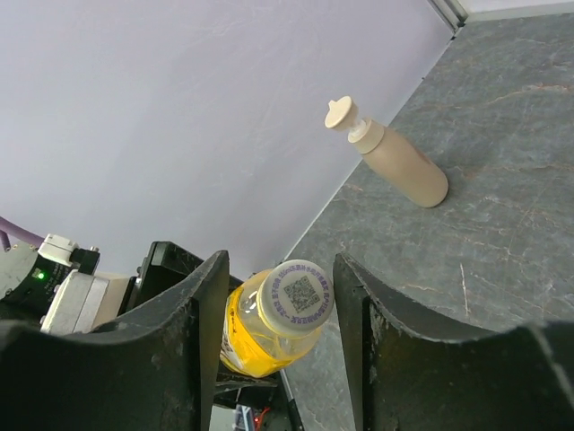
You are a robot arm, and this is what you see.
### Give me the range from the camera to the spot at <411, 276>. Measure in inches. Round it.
Somewhere near 20 inches.

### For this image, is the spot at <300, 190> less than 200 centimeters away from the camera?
Yes

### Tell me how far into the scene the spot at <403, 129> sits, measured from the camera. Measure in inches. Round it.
Depth: 26 inches.

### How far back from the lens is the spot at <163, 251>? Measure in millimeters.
About 278 millimeters.

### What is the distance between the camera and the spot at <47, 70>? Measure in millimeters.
Approximately 595 millimeters.

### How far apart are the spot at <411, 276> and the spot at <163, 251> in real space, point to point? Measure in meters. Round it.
Straight line: 0.36 meters.

